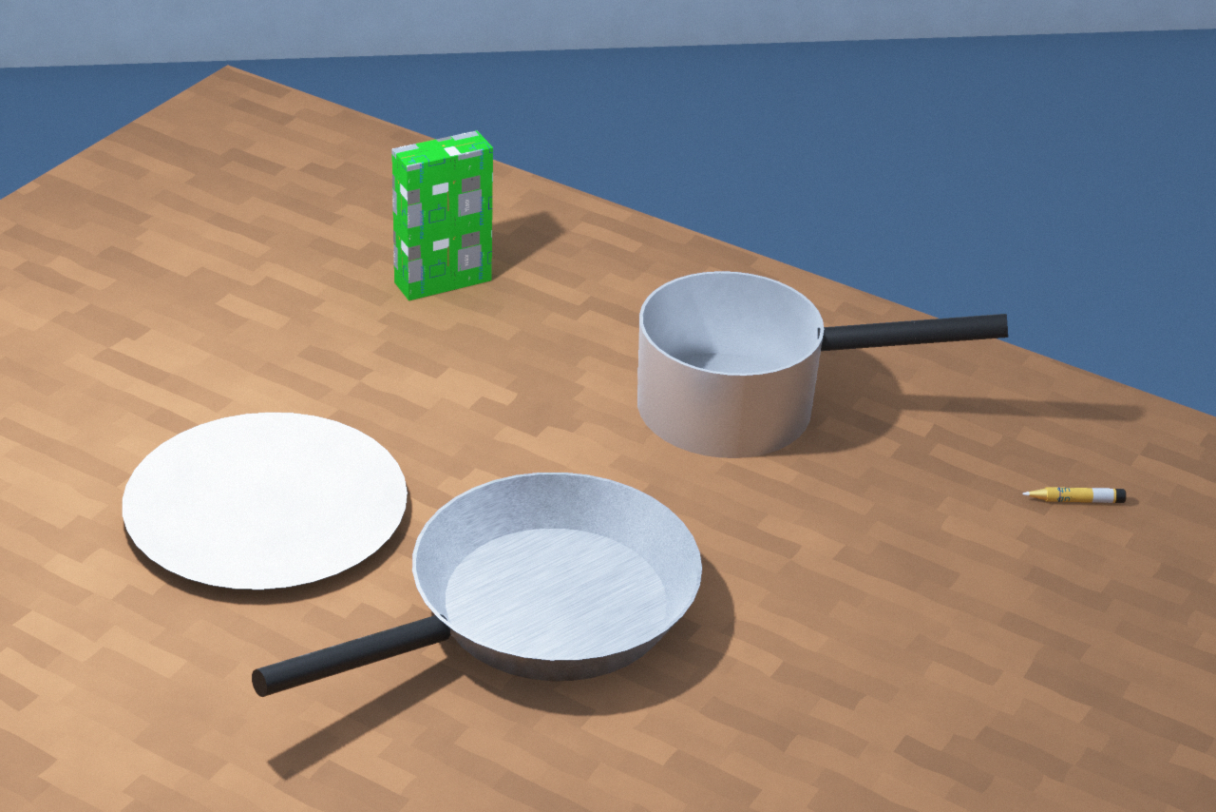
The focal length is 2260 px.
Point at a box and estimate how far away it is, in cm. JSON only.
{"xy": [443, 214], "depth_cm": 221.4}
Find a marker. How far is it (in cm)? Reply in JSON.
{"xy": [1079, 494], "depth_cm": 202.8}
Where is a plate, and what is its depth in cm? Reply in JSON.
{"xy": [264, 500], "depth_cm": 198.5}
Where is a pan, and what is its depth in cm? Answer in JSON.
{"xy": [534, 582], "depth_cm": 191.1}
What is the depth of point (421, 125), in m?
4.08
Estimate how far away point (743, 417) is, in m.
2.04
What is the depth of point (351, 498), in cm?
199.0
